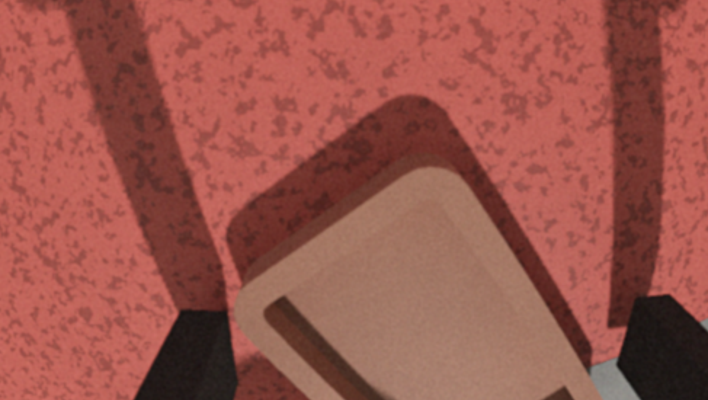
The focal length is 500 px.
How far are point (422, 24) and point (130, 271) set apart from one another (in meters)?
0.096

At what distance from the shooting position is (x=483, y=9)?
0.102 m

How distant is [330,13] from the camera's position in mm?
103

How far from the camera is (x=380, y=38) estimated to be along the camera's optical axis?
105 mm

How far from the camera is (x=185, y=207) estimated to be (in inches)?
4.60

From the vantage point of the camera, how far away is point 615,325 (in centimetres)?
13.0

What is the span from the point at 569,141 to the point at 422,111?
37 millimetres

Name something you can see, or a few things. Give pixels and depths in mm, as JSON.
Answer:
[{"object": "tray", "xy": [420, 333], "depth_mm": 125}]

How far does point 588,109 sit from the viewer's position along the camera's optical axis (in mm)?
110

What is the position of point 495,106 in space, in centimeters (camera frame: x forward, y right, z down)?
(11.0, 3.2, -2.1)

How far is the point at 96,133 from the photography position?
4.35 inches

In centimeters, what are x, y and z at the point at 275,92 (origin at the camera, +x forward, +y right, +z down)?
(10.8, -1.7, -2.4)

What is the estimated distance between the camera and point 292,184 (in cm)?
11.5
